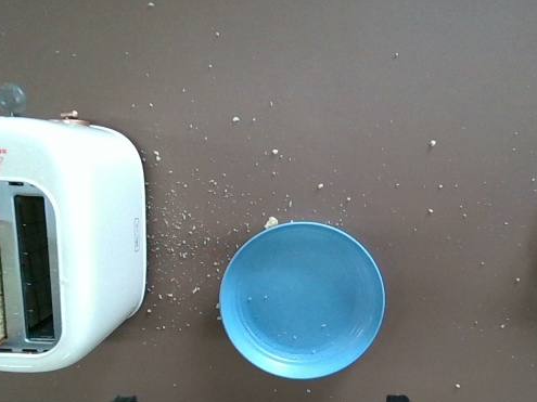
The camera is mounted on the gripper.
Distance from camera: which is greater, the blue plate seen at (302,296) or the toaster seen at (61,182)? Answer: The blue plate
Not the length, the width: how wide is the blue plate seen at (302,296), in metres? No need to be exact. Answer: 0.19 metres
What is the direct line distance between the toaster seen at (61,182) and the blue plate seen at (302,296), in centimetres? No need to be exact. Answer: 29 centimetres
